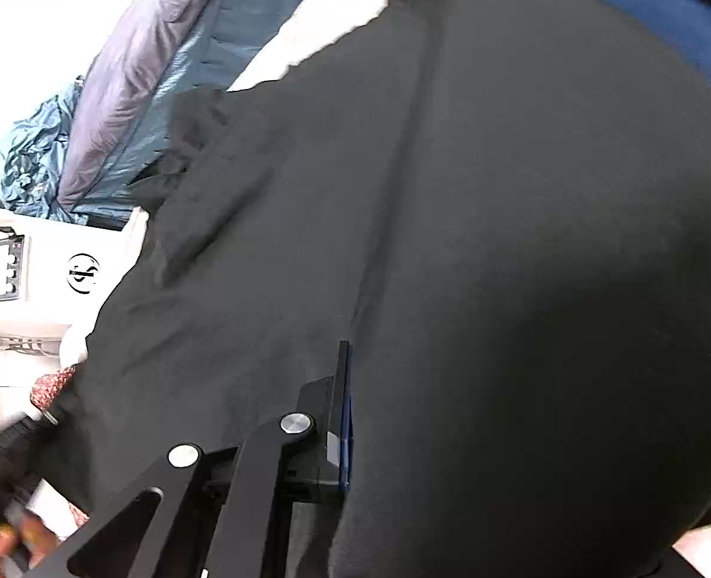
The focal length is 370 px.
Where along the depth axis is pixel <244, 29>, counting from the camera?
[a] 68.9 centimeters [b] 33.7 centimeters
[a]
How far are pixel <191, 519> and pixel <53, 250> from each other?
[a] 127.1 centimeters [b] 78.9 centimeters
[a]
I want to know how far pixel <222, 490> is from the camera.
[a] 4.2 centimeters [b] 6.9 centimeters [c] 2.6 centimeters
[b]
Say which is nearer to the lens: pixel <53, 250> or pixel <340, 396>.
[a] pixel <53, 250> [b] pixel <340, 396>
[b]
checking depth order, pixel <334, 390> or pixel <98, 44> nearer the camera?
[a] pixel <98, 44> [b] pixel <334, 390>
[b]
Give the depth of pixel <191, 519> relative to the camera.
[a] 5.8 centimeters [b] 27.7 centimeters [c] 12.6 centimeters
[a]
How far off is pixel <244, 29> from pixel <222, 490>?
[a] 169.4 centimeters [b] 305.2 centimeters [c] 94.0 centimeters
[c]
